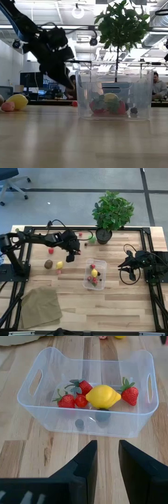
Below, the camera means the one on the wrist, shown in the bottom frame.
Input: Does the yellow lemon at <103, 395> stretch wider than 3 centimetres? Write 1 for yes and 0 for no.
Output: 1
